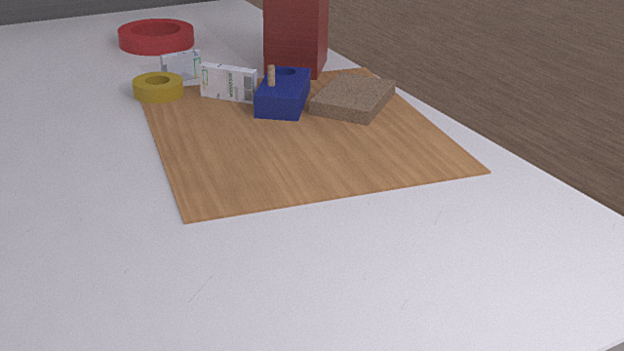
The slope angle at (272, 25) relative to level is 90 deg.
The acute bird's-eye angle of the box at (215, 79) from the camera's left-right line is 19 deg.
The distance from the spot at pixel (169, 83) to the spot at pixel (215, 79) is 6.1cm.
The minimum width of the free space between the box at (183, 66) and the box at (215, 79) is 6.1cm.
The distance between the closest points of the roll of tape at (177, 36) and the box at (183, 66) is 10.1cm.
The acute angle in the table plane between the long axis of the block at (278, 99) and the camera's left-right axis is 82 deg.
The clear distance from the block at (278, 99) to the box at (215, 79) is 0.7cm.
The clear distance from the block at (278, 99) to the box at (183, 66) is 10.3cm.
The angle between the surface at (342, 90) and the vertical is 90 deg.
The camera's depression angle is 29 deg.
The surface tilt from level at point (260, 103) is 90 deg.
